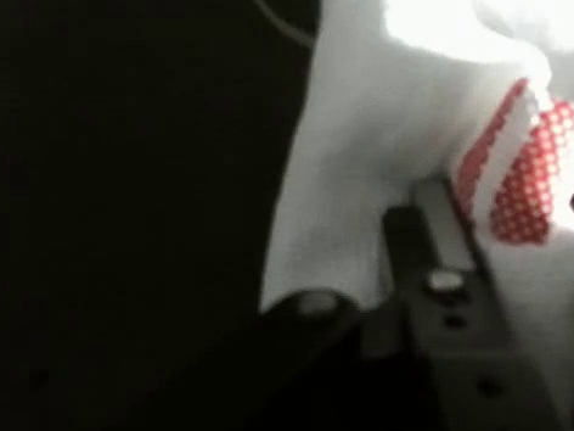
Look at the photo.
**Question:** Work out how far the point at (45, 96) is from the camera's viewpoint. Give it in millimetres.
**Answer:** 179 millimetres

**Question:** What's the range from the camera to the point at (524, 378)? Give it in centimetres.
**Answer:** 10.1 centimetres

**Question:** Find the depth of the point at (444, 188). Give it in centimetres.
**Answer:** 16.2 centimetres

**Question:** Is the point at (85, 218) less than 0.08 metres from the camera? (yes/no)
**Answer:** No

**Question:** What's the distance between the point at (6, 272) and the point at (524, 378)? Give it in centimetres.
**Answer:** 11.5 centimetres

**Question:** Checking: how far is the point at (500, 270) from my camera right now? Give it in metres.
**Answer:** 0.142 metres

